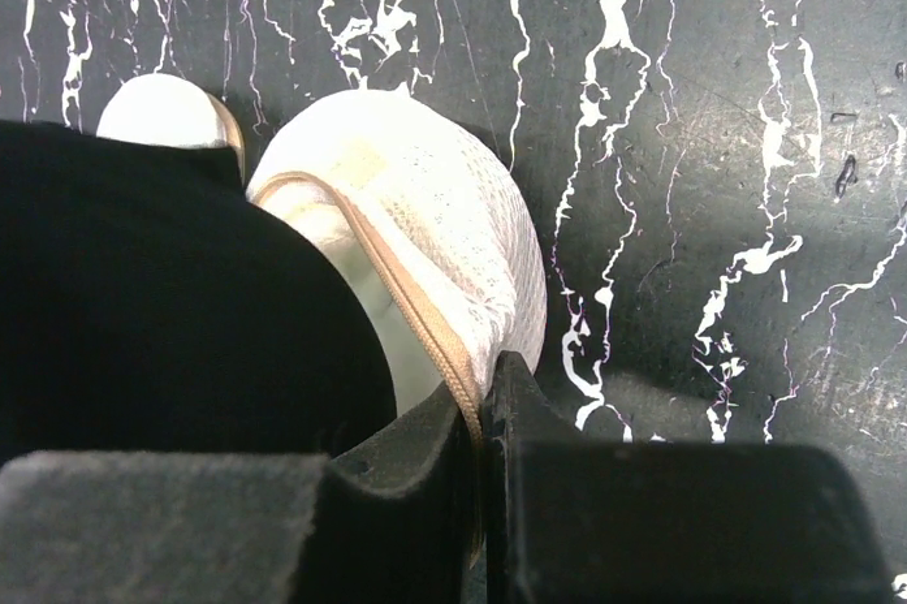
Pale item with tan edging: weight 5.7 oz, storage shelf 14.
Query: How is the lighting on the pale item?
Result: Very bright, with washed-out areas.
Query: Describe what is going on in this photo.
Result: Dark gripper jaws at the bottom are pinching a pale, rounded item by its tan edge. A solid black shape covers part of the left side, with another pale rounded part showing above it. Behind them is a dark surface covered in jagged white streaks.
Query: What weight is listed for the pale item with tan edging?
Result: Its listed weight is 5.7 oz.
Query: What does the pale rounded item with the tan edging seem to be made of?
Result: It seems to be made of a soft, textured fabric.
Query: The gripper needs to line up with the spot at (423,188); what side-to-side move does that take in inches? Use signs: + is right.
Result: -0.6
